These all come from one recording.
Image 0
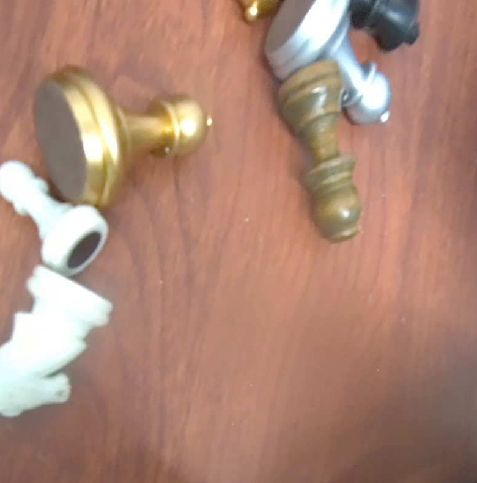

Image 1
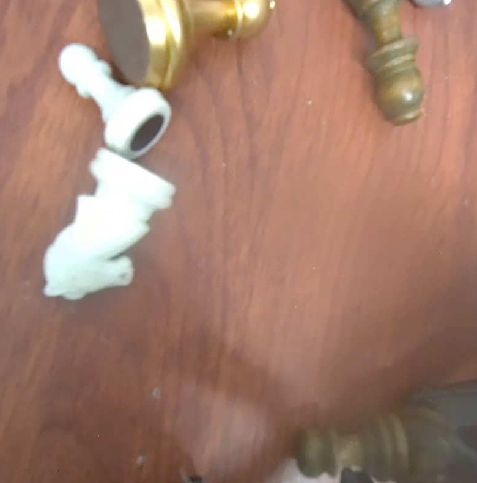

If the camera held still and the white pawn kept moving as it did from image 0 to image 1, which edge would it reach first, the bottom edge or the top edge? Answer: the top edge
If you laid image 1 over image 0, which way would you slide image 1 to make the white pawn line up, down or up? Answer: down
